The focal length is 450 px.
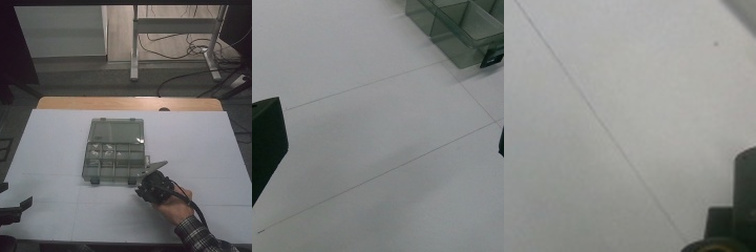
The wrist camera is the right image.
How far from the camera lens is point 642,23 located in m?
0.163

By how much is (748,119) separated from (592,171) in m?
0.051

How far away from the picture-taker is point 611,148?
149mm

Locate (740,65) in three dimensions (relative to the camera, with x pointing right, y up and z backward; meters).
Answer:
(0.036, 0.020, -0.146)

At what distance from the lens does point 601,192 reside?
14.4 centimetres

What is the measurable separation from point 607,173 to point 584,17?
0.192 ft

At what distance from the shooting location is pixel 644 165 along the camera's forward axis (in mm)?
143

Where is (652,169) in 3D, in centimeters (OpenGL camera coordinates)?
(0.7, -1.3, -14.2)

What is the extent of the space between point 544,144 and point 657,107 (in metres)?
0.038

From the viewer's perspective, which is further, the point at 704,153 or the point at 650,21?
the point at 650,21

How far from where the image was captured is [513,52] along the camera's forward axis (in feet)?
0.570

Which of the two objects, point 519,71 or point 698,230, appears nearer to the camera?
point 698,230

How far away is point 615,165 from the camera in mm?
146

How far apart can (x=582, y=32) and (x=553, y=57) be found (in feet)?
0.043

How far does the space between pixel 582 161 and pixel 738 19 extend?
0.069 m

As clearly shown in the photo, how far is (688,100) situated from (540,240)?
0.061 meters

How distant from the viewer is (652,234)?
13.4 cm

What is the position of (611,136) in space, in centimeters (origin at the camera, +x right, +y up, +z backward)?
(-0.5, -0.4, -15.0)

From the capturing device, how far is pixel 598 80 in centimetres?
15.9

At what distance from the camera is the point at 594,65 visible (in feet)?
0.532
